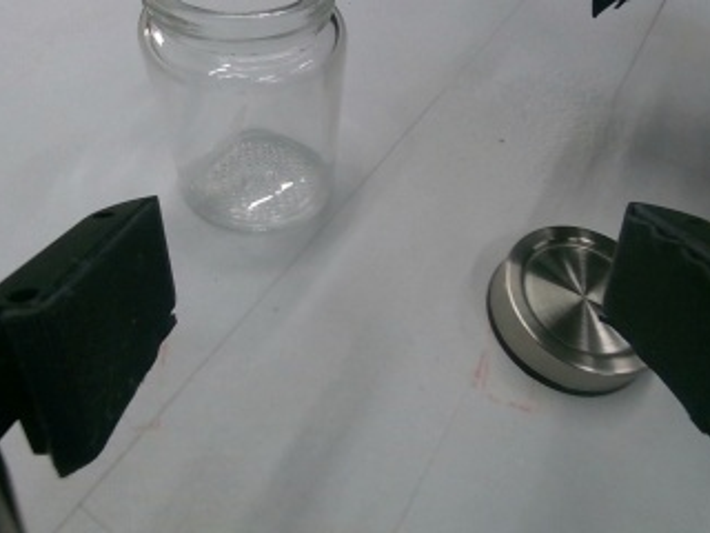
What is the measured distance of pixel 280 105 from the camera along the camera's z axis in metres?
0.18

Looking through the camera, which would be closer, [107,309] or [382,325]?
[107,309]

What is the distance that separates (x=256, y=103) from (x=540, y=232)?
13.3cm

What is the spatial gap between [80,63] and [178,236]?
0.480ft

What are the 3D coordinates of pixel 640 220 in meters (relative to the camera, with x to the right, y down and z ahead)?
(0.050, -0.008, 0.084)

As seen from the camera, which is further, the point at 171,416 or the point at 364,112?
the point at 364,112

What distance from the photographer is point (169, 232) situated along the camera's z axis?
221 millimetres

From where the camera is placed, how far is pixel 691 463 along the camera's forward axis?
183 millimetres

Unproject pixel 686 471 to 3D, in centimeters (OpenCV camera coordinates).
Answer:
(12.7, 7.8, 18.1)

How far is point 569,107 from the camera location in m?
0.30

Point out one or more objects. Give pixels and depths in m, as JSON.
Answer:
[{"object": "jar", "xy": [242, 109], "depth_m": 0.177}, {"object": "lid", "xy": [555, 305], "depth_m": 0.196}]

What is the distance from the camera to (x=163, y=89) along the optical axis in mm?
181

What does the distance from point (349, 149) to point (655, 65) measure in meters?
0.25

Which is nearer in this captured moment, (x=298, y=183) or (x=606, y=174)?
(x=298, y=183)

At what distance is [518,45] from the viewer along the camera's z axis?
1.104 ft

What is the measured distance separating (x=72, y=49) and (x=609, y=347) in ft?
1.08

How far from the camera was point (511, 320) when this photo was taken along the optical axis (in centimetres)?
19.5

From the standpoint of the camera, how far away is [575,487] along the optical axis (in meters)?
0.17
